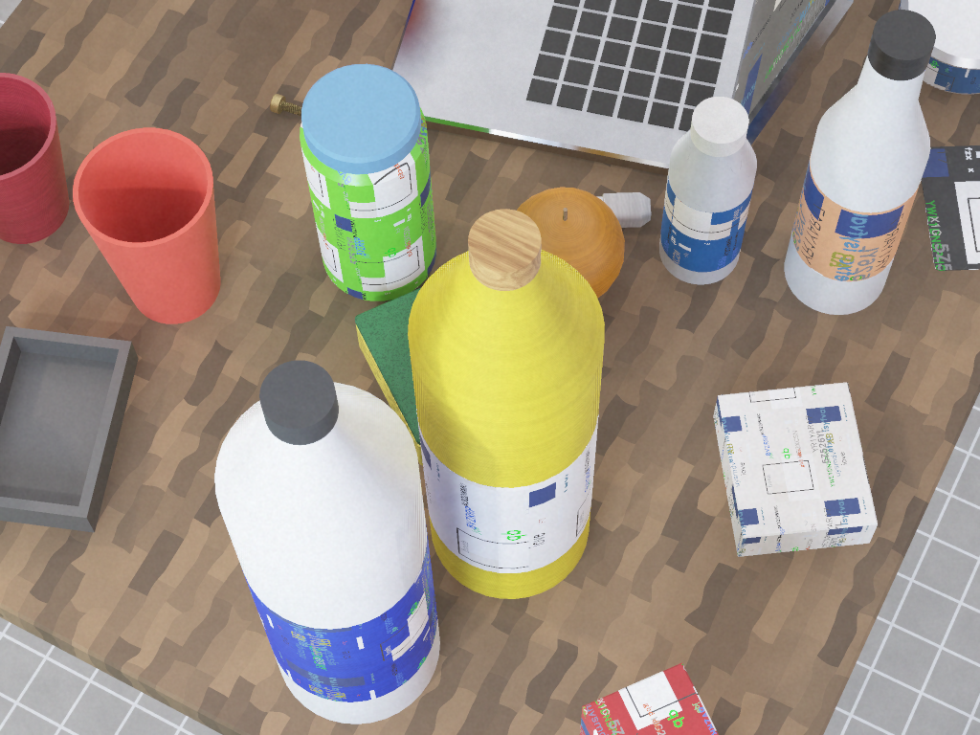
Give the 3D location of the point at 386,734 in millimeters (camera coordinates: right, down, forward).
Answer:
(-55, 194, 1010)

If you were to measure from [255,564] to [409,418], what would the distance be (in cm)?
24.1

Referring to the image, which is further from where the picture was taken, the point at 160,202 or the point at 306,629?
the point at 160,202

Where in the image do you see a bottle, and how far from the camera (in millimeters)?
[708,193], 1041 millimeters

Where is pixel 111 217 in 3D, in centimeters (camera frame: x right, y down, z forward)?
(-21.5, -8.5, 108.6)

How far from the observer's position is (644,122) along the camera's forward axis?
116.5cm

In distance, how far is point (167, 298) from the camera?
108.6 centimetres

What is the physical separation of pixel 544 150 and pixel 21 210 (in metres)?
0.313

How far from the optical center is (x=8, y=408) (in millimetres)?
1096

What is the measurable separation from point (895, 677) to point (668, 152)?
0.848 m

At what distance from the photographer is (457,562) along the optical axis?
40.15 inches

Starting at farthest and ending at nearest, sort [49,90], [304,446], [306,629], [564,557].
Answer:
[49,90] > [564,557] > [306,629] > [304,446]

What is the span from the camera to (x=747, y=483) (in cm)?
103.9

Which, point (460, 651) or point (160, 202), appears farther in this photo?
point (160, 202)

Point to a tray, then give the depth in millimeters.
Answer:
(59, 424), 1091 millimeters

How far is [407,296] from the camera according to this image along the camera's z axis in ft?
3.568

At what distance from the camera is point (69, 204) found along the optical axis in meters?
1.160

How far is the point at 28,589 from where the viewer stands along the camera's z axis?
1050 mm

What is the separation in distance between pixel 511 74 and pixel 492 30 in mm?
36
